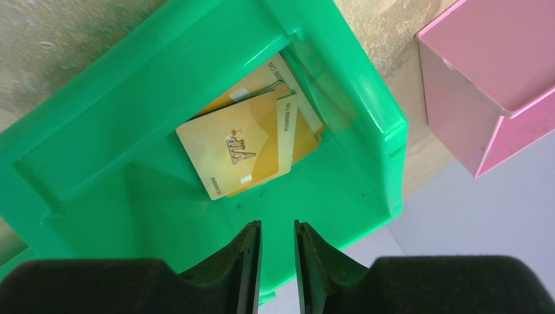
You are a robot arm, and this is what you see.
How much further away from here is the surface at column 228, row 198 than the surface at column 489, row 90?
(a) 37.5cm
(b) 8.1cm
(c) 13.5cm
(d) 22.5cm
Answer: (b)
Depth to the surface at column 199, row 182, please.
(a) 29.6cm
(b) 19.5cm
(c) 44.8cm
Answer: (b)
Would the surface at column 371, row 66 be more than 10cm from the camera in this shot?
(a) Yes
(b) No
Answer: (b)
